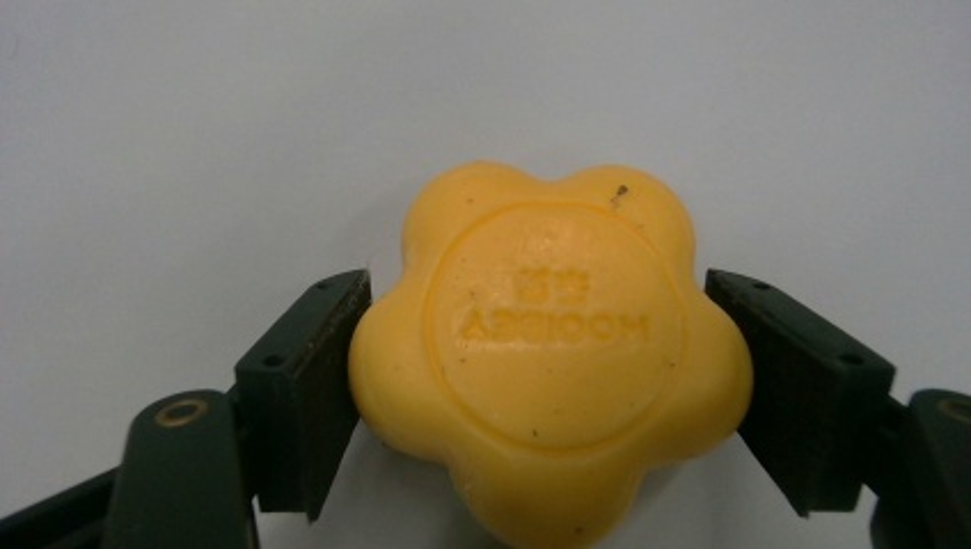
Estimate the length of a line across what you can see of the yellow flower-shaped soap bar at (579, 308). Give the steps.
True size: about 5.2 cm
Edges: (403, 449), (688, 222)
Size in pixels = sqrt((688 - 403)^2 + (449 - 222)^2) = 364 px
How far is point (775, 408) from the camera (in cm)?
7.3
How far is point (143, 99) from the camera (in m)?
0.127
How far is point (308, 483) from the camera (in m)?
0.067
